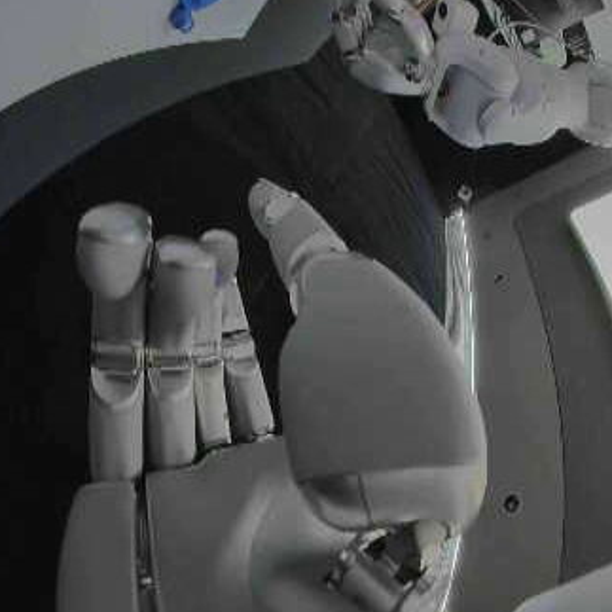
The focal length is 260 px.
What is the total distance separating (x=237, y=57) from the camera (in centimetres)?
33.5

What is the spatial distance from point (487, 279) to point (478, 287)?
4.30 inches

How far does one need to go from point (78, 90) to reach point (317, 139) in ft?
3.662

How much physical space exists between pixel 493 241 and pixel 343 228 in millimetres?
2159

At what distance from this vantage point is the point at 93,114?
6.90 inches

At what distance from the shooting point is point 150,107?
0.256m

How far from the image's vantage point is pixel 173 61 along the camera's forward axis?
22.2 centimetres

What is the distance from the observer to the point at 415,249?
188.4cm

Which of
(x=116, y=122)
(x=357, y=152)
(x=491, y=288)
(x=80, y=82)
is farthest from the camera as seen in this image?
(x=491, y=288)

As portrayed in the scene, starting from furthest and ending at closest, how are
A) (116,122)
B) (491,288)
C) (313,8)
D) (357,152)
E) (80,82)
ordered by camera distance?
(491,288) → (357,152) → (313,8) → (116,122) → (80,82)

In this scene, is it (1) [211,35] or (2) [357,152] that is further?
(2) [357,152]

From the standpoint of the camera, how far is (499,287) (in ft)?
6.357

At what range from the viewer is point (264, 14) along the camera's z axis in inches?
11.01

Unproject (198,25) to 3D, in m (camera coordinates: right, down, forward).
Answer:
(-0.114, -0.253, 0.198)

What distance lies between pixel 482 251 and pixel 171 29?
9.733ft

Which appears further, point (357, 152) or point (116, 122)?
point (357, 152)

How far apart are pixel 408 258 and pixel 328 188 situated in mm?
885

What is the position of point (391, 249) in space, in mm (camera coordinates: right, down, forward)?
(530, -275, 1518)

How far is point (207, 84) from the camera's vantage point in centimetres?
33.5

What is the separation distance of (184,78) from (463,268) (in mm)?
2835

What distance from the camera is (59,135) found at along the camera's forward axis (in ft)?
0.488

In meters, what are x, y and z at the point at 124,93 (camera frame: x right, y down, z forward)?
(-0.196, -0.189, 0.194)
